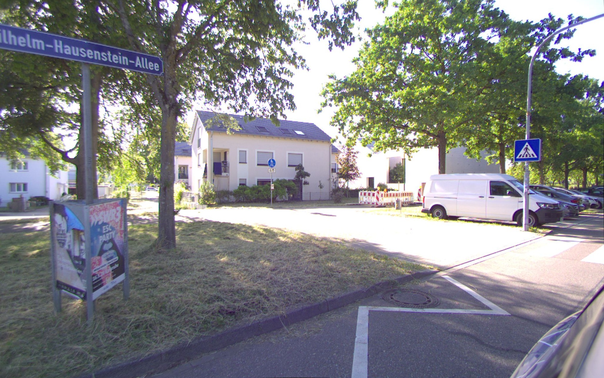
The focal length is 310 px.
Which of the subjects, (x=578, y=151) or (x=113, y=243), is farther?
(x=578, y=151)

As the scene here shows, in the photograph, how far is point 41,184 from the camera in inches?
1572

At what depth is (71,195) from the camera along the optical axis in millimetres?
3201

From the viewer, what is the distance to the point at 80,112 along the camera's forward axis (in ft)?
44.8

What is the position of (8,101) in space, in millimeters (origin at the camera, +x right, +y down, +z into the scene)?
(-13390, -3735, 14450)

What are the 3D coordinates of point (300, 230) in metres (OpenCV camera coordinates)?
(0.08, 1.45, 10.47)

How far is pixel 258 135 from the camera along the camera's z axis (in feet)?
109

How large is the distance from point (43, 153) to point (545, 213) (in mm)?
27570

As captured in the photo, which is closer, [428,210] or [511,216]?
[511,216]

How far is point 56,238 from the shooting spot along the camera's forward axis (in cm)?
319

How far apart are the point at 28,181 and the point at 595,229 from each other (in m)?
52.9

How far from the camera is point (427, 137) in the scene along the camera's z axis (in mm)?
25912

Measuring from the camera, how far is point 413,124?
688 inches

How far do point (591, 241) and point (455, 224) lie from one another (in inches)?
154

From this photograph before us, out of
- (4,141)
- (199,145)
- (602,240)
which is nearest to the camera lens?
(602,240)

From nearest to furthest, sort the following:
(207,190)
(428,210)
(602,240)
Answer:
(602,240), (428,210), (207,190)

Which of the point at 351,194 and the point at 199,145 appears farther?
the point at 351,194

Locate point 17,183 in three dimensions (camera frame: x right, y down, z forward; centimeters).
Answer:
(-3533, -25, 3939)

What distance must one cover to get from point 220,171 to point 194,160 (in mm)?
8089

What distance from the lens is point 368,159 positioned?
57.9m

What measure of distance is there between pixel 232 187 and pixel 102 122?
16.5m

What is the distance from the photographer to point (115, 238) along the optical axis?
25.0ft

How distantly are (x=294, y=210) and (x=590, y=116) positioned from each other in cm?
4249
